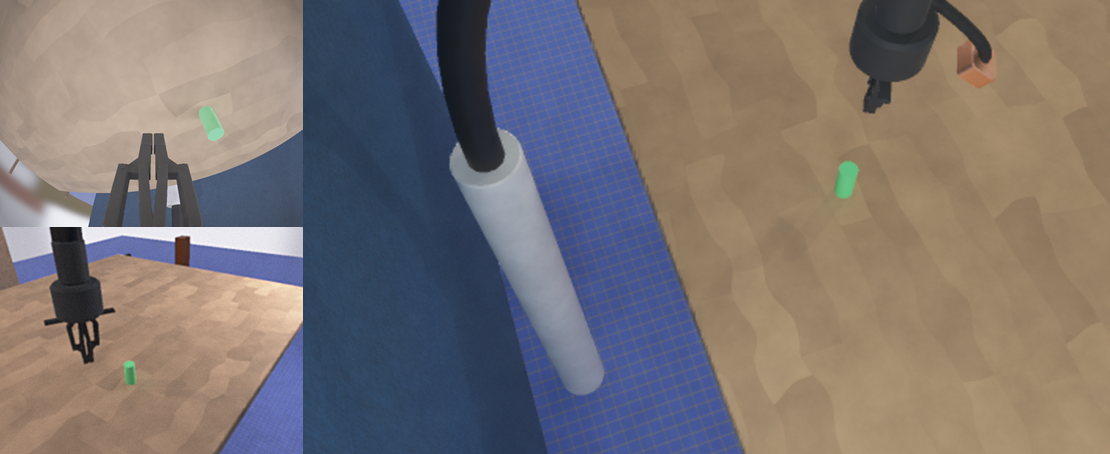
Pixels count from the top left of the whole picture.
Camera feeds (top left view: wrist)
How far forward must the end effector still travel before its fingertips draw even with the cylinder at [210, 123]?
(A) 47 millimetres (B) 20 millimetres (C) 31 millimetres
C
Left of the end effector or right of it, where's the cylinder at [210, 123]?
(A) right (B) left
A
